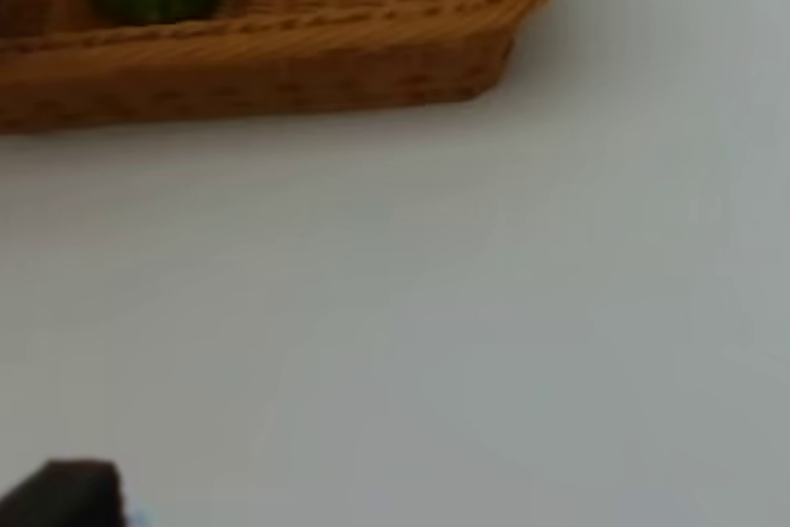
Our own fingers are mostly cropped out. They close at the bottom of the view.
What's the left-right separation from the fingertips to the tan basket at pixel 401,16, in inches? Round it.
2 inches left
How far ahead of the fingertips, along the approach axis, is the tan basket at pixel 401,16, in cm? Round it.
37 centimetres
